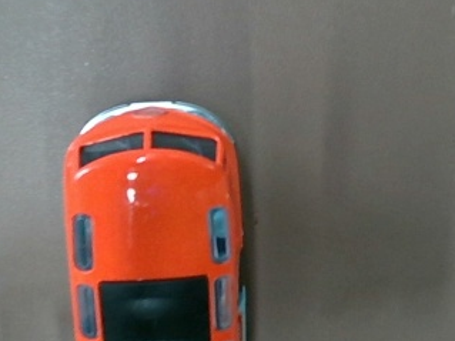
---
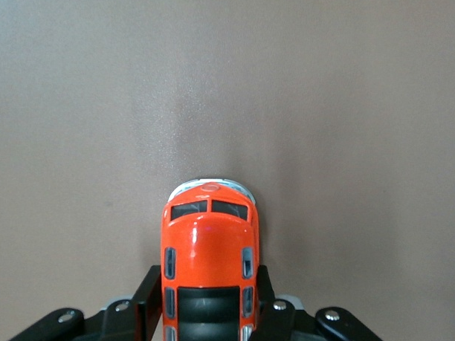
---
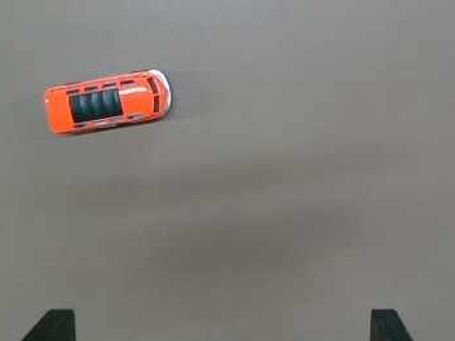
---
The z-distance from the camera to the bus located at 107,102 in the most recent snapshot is 0.503 m.
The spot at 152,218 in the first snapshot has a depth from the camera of 0.139 m.
